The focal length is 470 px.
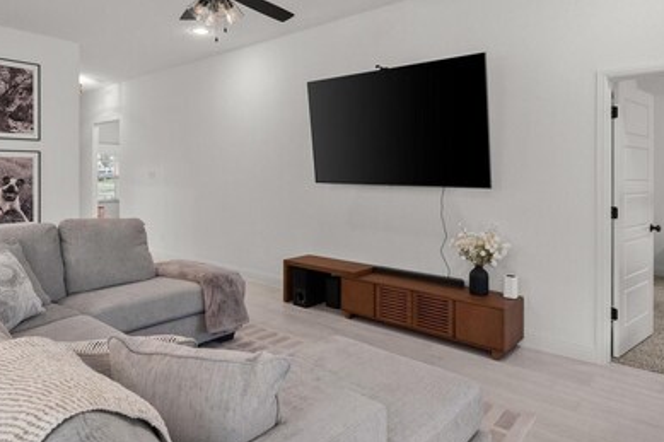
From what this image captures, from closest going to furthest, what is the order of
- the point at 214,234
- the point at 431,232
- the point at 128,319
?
the point at 128,319
the point at 431,232
the point at 214,234

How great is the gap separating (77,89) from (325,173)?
10.3 ft

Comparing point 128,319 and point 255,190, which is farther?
point 255,190

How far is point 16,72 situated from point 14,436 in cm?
533

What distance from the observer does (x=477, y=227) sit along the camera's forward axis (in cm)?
371

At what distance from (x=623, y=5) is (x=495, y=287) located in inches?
83.3

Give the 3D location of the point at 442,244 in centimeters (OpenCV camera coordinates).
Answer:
(92, 19, 391)

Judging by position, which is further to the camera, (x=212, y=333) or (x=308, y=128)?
(x=308, y=128)

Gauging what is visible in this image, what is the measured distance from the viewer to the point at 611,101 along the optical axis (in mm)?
3075

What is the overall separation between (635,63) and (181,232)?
5560 millimetres

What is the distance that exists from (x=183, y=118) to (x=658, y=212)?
6.36 m

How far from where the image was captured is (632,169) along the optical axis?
132 inches

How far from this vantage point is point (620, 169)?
10.4 feet

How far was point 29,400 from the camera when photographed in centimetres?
73

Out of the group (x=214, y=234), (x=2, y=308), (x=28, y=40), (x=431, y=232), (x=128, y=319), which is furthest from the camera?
(x=214, y=234)

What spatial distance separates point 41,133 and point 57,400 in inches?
205

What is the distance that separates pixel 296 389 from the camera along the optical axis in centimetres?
140

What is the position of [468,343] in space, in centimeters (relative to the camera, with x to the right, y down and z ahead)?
(98, 87, 345)

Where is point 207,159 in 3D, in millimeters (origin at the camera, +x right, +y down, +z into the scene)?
(-1619, -813, 6015)

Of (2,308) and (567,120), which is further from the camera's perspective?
(567,120)

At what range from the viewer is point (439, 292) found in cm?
355

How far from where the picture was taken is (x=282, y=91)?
5.02 metres

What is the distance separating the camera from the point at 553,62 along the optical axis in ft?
10.5
